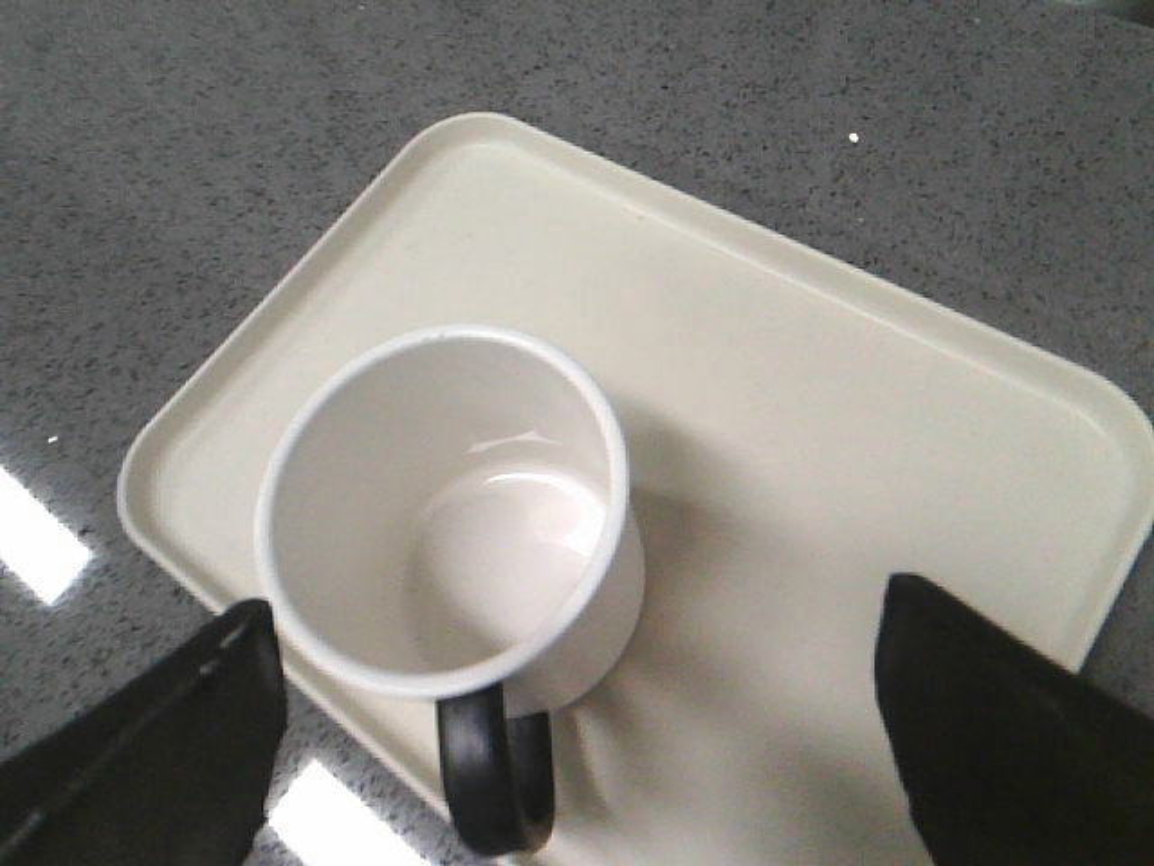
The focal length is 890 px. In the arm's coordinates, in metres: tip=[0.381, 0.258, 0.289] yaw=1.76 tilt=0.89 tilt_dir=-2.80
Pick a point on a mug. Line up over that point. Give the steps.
Mug: pixel (451, 560)
Where the gripper would land: (699, 798)
Error right in the image ≈ -0.077 m
Error up in the image ≈ 0.077 m
Image right, in the arm's axes = (cos(yaw), sin(yaw)) = (cos(1.76), sin(1.76)) = (-0.188, 0.982)
Image up, in the arm's axes = (-sin(yaw), cos(yaw)) = (-0.982, -0.188)
Move = error right × image right + error up × image up = -0.077 × (-0.188, 0.982) + 0.077 × (-0.982, -0.188) = (-0.061, -0.090) m
New position = tip + move = (0.381, 0.258) + (-0.061, -0.090) = (0.320, 0.168) m
Distance to move = √((-0.061)² + (-0.090)²) = 0.109 m
Lined up to begin with (within 0.02 m)? 0.109 ≥ 0.02, so no
